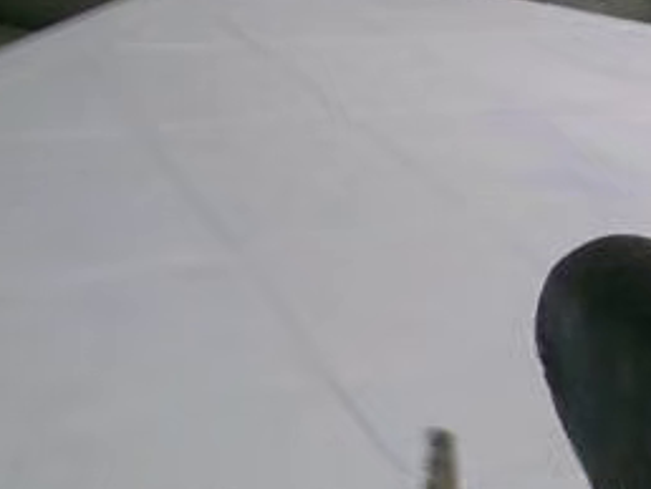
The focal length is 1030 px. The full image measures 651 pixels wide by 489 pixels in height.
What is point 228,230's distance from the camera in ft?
1.115

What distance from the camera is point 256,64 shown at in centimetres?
52.6

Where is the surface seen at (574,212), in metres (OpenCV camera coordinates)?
(0.093, -0.012, 0.420)

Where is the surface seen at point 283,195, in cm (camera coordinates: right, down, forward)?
(-1.6, -1.8, 37.7)

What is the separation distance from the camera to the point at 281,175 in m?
0.395

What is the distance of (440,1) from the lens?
2.493 feet

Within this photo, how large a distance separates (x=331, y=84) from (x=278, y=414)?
0.292 meters

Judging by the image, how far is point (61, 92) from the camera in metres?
0.431

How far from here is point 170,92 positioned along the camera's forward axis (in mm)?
461

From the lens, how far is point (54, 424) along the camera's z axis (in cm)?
22.9

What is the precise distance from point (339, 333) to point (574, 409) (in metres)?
0.192

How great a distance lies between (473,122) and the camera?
1.652 feet

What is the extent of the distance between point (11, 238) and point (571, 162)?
0.266 m

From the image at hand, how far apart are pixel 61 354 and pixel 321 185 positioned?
0.533 ft

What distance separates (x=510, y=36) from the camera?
704 millimetres

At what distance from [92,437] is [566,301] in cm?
14.9

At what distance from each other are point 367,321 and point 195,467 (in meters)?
0.091

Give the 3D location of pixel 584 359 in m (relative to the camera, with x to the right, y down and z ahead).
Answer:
(0.023, 0.011, 0.101)
